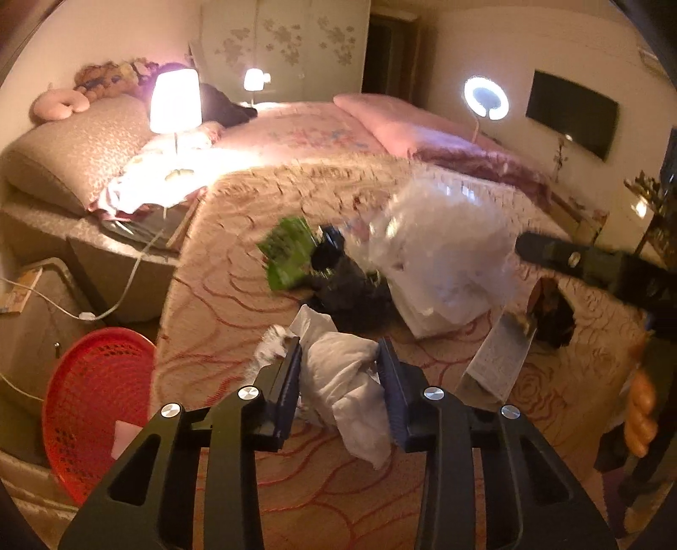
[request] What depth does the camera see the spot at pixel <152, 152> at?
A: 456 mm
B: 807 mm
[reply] B
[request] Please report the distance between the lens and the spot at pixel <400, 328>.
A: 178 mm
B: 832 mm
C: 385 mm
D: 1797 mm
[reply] A
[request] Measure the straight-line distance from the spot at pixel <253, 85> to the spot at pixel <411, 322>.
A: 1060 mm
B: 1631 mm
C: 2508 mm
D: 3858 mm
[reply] C
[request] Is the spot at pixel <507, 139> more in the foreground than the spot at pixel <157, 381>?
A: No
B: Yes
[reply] A
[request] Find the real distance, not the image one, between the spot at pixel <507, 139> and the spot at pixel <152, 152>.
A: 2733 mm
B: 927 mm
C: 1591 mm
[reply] A
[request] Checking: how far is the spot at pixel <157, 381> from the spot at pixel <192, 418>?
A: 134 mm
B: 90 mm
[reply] B
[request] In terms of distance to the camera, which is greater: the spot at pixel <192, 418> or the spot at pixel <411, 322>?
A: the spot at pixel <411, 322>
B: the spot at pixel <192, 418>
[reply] A
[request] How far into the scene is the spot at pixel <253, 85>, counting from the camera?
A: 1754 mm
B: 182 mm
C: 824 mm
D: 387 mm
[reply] A
